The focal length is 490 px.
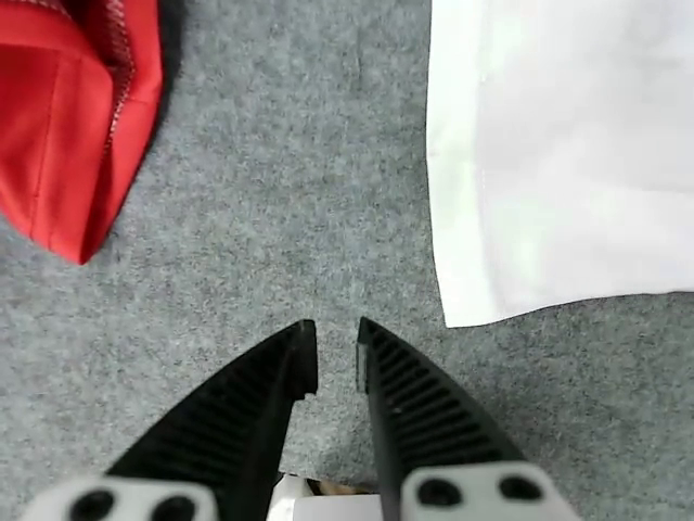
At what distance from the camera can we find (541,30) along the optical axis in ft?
0.547

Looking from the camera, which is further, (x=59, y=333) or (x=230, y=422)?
(x=59, y=333)

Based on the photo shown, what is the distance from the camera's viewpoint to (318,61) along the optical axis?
0.170m

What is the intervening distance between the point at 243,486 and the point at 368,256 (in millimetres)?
126

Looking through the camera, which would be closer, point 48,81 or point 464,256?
point 48,81

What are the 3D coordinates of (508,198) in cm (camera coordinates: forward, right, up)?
(18.6, 6.6, 2.1)

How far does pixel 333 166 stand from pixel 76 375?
0.146 metres

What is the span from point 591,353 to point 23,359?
24.6 cm

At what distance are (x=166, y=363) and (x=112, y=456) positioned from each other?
62 millimetres

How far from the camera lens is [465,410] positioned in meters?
0.094

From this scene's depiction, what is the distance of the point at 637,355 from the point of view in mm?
213

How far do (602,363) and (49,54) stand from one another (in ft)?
0.781

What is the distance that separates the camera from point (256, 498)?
0.087 metres

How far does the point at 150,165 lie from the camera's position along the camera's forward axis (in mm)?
185

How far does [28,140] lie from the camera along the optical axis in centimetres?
16.1

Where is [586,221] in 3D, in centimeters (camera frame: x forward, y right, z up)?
(18.9, 9.6, 1.2)

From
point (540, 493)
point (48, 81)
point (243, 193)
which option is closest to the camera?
point (540, 493)

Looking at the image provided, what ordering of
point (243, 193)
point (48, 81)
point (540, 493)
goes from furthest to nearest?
point (243, 193) → point (48, 81) → point (540, 493)

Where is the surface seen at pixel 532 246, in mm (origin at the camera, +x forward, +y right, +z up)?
(193, 78, 3)

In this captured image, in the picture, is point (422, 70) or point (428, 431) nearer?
point (428, 431)

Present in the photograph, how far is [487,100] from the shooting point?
0.569ft

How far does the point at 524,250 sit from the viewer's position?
0.194 meters

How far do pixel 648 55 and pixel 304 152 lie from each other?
0.124m
